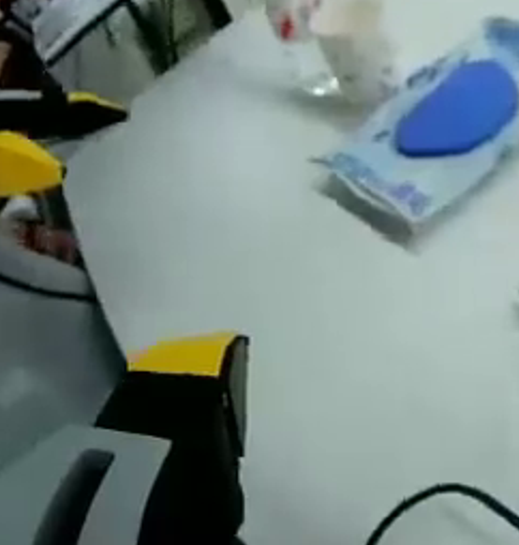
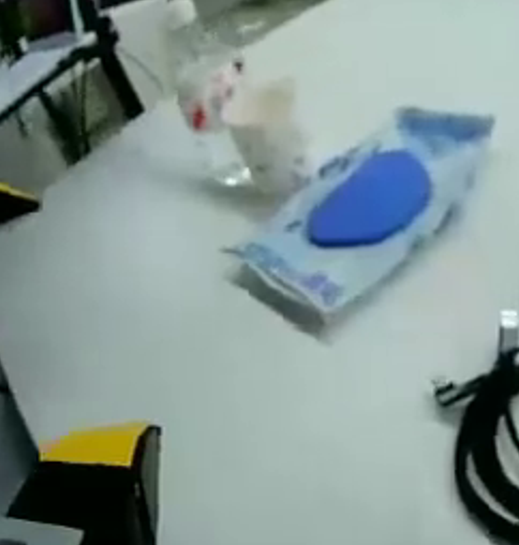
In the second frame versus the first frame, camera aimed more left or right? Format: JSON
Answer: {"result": "right"}
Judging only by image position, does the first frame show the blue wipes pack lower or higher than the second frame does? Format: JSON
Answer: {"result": "higher"}
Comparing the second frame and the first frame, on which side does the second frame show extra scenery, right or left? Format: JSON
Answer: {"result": "right"}
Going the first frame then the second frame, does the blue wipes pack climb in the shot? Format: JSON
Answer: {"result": "no"}
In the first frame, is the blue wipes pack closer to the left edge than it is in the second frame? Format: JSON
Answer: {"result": "no"}
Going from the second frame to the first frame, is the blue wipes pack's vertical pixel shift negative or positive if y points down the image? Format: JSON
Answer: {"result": "negative"}
